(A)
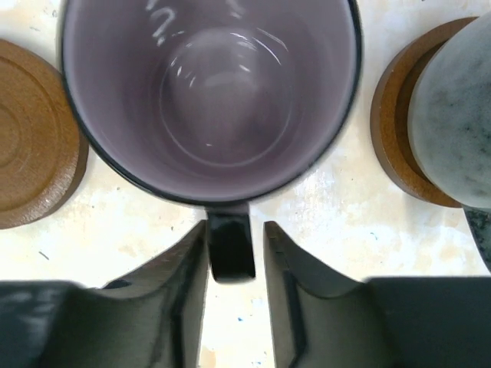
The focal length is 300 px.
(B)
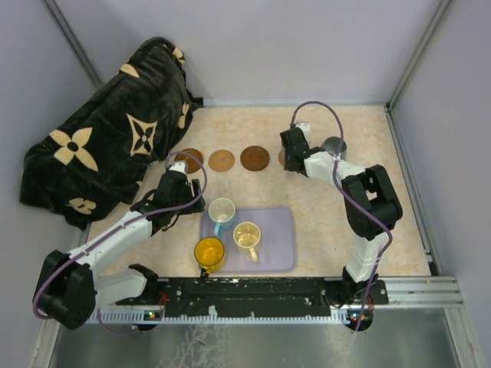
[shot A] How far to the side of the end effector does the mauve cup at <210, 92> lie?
Left by 0.016 m.
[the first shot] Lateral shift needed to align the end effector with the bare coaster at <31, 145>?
Left by 0.119 m.
